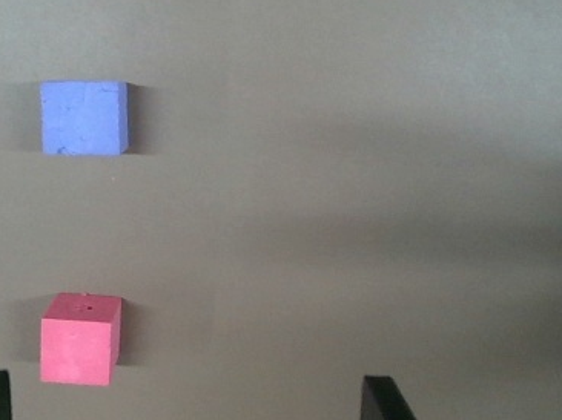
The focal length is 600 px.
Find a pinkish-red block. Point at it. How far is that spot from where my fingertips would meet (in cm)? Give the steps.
Where the fingertips would meet: at (187, 408), depth ≈ 16.4 cm
Pinkish-red block: at (82, 322), depth ≈ 50.8 cm
Ahead = object depth − fingertip depth = 50.8 − 16.4 = 34.4 cm
Right of the fingertips ≈ -11.1 cm
Down from the fingertips ≈ 5.6 cm
Total distance = √(ahead² + right² + down²) = √(34.4² + (-11.1)² + 5.6²) = 36.6 cm
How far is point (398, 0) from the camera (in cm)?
52.4
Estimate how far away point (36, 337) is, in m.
0.569
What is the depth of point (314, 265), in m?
0.565
